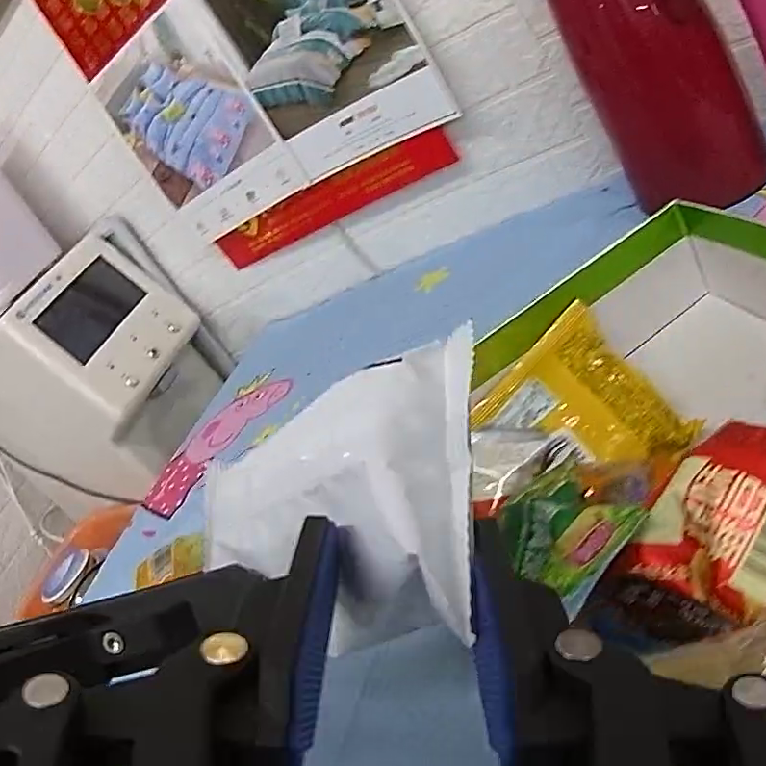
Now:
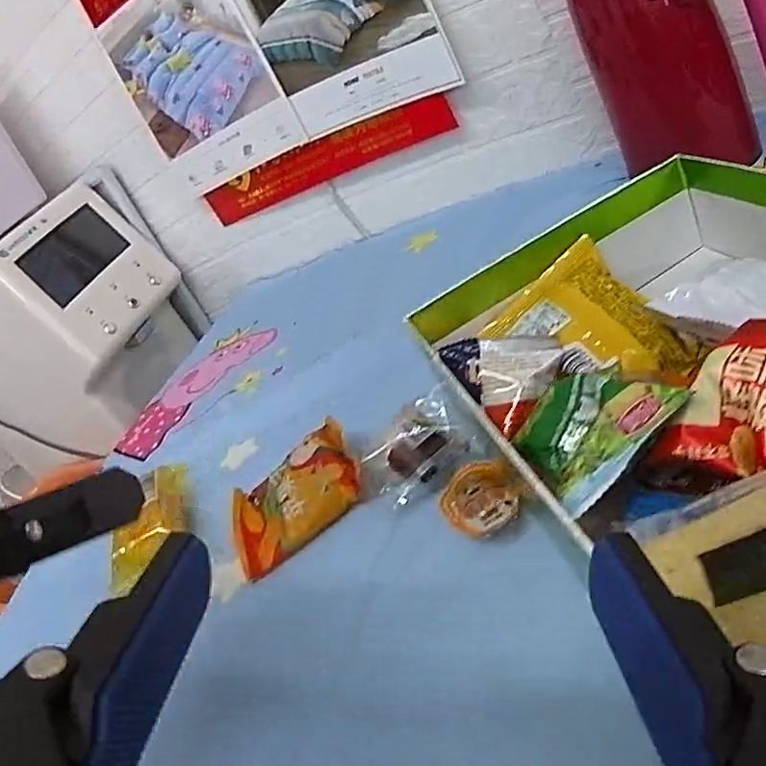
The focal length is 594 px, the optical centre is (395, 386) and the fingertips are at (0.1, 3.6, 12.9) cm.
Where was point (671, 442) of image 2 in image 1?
[630, 560]
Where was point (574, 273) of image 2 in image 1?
[564, 347]
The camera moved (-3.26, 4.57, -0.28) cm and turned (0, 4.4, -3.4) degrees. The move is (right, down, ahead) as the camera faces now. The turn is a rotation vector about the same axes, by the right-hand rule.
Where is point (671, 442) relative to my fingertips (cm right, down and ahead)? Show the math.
Same point in image 1: (630, 560)
Lens distortion: too large to triangulate
Estimated depth ≈ 18.4 cm
Right of the camera ≈ 9.3 cm
Down from the camera ≈ 1.9 cm
Offset = (right, down, depth) - fingertips = (9.3, 1.9, 18.4) - (0.1, 3.6, 12.9) = (9.2, -1.7, 5.5) cm
Between the fingers? no
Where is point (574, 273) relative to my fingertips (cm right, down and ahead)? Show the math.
Same point in image 1: (564, 347)
Lens distortion: small
Corrected for the turn = (564, 347) rotated by (0, -4.4, 3.4) degrees = (518, 356)
Shift in y = 356 - 273 = 83 px
Pixels from centre = 356 - 386 = -30 px
Depth = (focal length × move down - pixels from centre × move ahead) / shift = (594 × 4.57 - (-30) × (-0.28)) / 83 = (2714.58 - 8.4) / 83 = 2706.18 / 83 = 32.6 cm
Right of the camera ≈ 10.2 cm
Down from the camera ≈ -6.4 cm
Offset = (right, down, depth) - fingertips = (10.2, -6.4, 32.6) - (0.1, 3.6, 12.9) = (10.1, -10.0, 19.7) cm
Between the fingers? no
